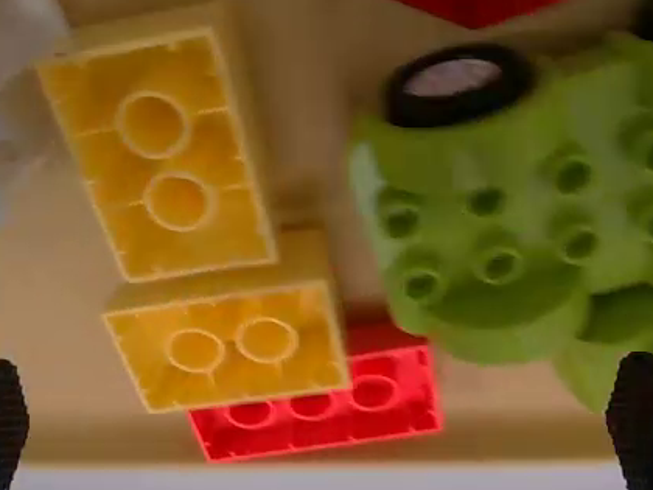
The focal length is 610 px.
which is deeper the round black wheel at (464, 83) or the hollow rectangular yellow plastic block at (246, 335)
The hollow rectangular yellow plastic block is deeper.
Give me the direct distance from the hollow rectangular yellow plastic block at (246, 335) to the round black wheel at (464, 83).
My estimate is 7.3 cm.
Check the length of the hollow rectangular yellow plastic block at (246, 335).
Estimated 5.0 cm.
